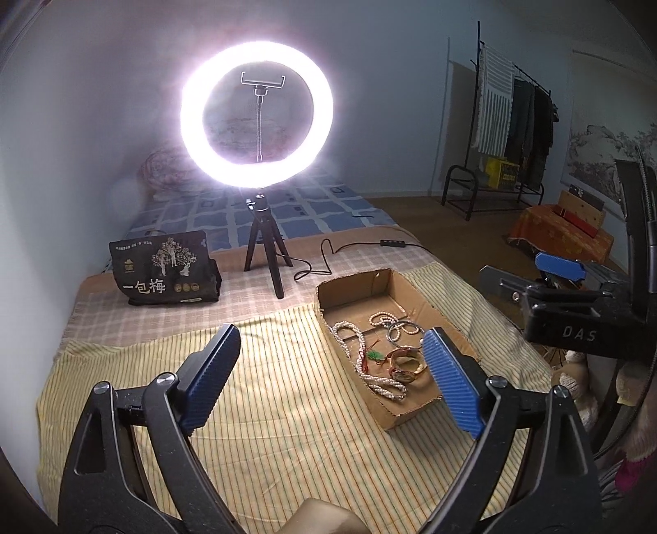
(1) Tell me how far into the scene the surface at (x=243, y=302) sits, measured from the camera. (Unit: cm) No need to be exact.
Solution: The depth is 48 centimeters.
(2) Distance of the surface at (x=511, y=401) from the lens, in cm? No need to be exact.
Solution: Close to 6 centimeters.
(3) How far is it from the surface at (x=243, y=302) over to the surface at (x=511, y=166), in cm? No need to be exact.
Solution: I get 245 centimeters.
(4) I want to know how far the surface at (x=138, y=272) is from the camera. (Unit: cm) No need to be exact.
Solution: 41 centimeters.
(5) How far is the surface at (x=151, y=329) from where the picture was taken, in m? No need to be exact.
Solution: Roughly 0.39 meters from the viewpoint.
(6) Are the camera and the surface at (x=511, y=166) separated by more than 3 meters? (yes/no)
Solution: no
